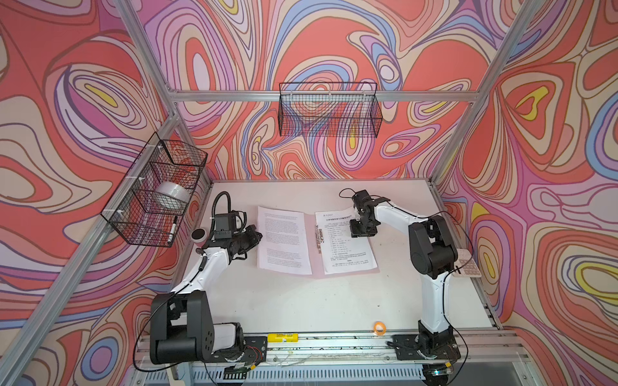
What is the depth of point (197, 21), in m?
0.760
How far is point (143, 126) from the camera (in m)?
0.804
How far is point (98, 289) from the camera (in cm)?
62.1
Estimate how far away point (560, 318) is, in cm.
63.1
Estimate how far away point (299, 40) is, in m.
0.813
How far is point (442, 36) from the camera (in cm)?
80.4
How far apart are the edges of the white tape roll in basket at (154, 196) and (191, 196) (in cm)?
9.9
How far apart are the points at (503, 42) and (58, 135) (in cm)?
130.5
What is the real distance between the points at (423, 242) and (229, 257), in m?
0.501
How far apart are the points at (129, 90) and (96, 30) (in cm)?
15.4
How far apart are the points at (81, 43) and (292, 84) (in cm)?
59.9
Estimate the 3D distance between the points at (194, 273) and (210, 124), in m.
0.741
